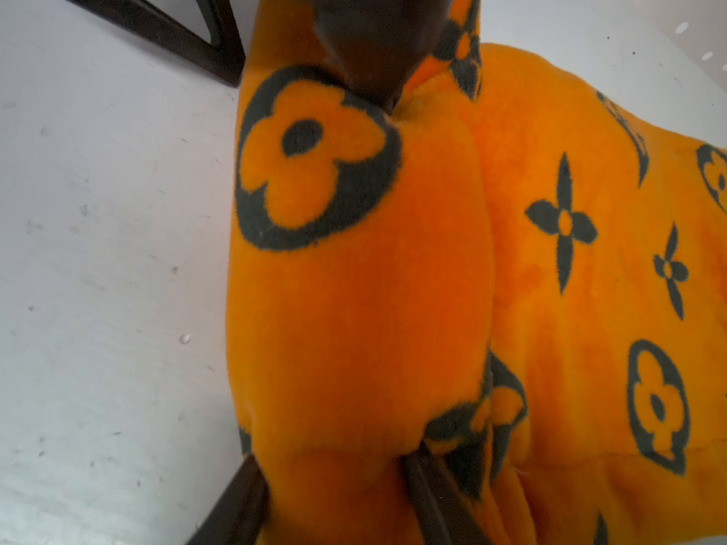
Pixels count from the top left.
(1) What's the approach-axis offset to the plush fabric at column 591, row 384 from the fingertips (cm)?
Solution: 3.8
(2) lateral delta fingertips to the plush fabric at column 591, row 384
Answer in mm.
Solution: right 112
